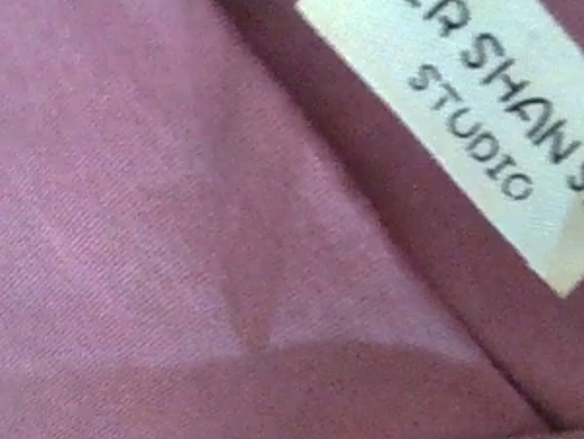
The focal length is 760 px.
### How far off is the white neck label at <513, 166> from whoever took this picture (inches)?
Around 2.9 inches.

### Is the point at <348, 32> in excess of 1.9 inches from the lens?
yes

### What is the depth value of the point at <86, 32> (inches)?
It's 3.9 inches away.

### What's the depth of the point at <138, 377> in this frame (inches)?
Depth: 4.1 inches.

### What's the as-the-crow-flies distance from the white neck label at <513, 166> to the point at <94, 313> (inches)?
The distance is about 2.4 inches.

